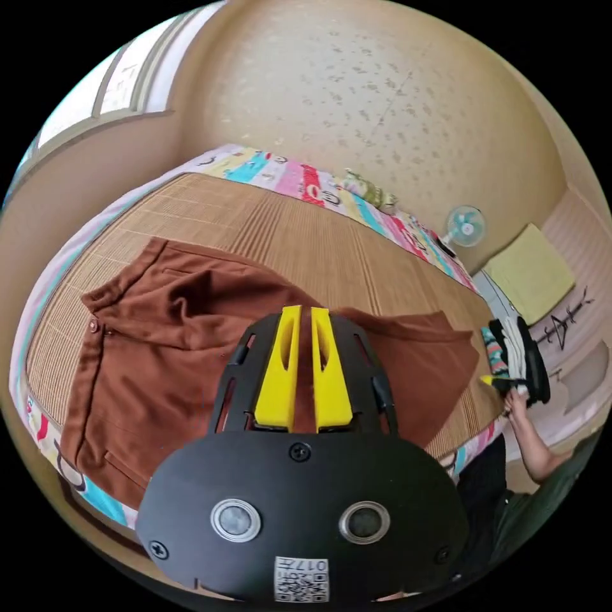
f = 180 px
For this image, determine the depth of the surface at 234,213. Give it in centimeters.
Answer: It's roughly 49.1 cm from the lens.
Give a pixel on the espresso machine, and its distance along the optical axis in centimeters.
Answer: I don't see any espresso machine in this image.
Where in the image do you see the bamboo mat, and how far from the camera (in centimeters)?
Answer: 287,223, 55.7 cm
